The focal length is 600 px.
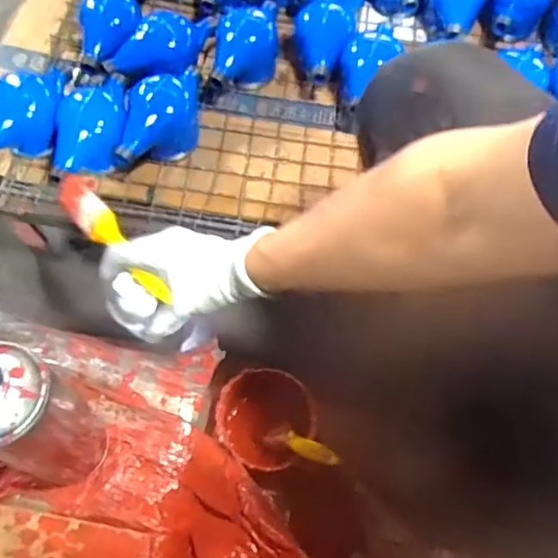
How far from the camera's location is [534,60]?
0.766 meters

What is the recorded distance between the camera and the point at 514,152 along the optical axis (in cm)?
27.8

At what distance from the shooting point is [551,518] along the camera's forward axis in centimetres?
70.0

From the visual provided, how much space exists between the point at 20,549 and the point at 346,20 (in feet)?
2.295

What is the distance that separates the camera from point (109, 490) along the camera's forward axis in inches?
18.24

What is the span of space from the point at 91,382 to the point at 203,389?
95 millimetres

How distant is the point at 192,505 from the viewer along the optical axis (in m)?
0.487

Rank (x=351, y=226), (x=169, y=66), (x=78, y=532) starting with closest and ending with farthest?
1. (x=351, y=226)
2. (x=78, y=532)
3. (x=169, y=66)

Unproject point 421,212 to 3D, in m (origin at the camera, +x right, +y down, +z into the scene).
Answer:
(0.083, -0.038, 0.345)

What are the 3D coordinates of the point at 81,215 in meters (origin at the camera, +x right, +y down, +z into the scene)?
(-0.194, -0.063, 0.587)

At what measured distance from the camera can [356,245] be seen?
0.388m

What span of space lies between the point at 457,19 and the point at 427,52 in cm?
47.9

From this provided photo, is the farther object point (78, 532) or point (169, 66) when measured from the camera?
point (169, 66)

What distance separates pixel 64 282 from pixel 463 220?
633mm

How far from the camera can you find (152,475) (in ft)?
1.552

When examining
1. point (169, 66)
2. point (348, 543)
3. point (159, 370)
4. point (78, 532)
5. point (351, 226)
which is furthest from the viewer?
point (169, 66)

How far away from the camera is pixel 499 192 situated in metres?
0.290

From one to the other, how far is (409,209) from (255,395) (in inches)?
14.94

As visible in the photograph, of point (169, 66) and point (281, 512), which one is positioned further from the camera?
point (169, 66)

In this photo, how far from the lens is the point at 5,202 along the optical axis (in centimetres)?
71.3

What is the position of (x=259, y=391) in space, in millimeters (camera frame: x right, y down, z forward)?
(-22, 127, 669)

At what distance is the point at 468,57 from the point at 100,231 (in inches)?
14.02

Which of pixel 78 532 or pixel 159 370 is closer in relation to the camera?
pixel 78 532
